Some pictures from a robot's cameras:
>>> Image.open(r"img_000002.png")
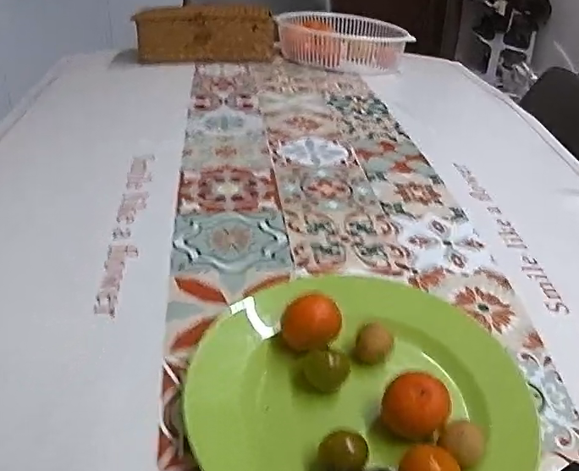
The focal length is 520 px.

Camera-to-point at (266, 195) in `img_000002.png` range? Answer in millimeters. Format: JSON {"answer_mm": 526}
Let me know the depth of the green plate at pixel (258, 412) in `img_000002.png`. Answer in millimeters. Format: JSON {"answer_mm": 295}
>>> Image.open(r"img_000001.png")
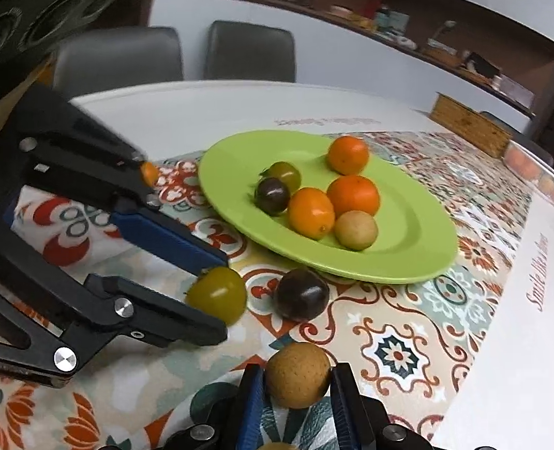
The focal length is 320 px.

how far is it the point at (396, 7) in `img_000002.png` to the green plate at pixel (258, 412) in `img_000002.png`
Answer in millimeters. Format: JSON {"answer_mm": 2411}
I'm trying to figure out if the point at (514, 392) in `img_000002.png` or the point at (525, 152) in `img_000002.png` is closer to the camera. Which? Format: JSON {"answer": "point at (514, 392) in `img_000002.png`"}
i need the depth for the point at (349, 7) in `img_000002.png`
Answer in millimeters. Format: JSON {"answer_mm": 2290}
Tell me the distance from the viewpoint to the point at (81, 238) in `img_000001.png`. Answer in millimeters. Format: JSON {"answer_mm": 181}
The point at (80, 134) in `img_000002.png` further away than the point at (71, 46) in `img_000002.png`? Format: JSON {"answer": false}
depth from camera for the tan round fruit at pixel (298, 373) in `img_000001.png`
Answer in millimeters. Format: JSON {"answer_mm": 109}
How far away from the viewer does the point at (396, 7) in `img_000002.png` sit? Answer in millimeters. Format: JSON {"answer_mm": 2304}
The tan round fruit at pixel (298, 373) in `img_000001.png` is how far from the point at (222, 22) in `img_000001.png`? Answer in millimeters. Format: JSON {"answer_mm": 1167}
